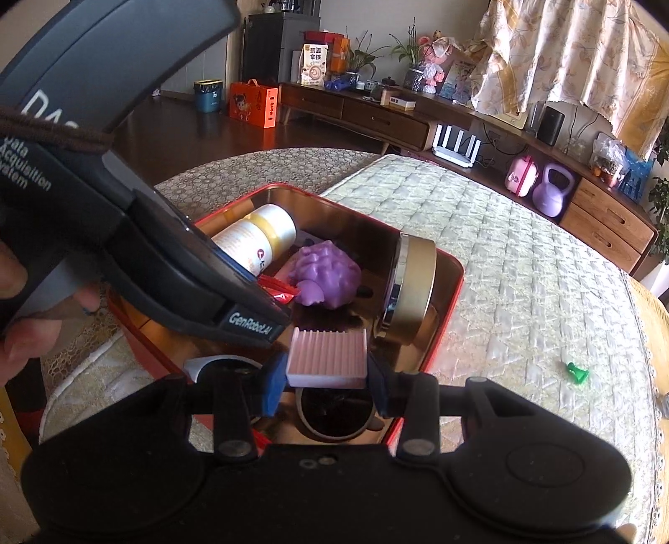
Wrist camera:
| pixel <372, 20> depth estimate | 151.9 centimeters. |
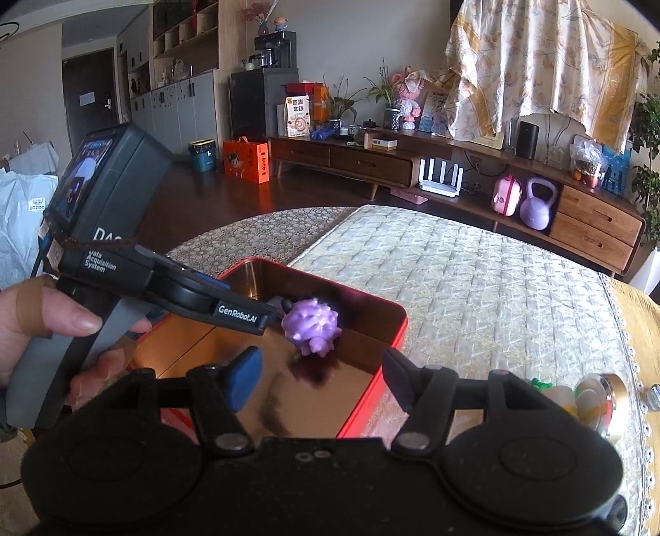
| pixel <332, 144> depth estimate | 183.7 centimeters. |
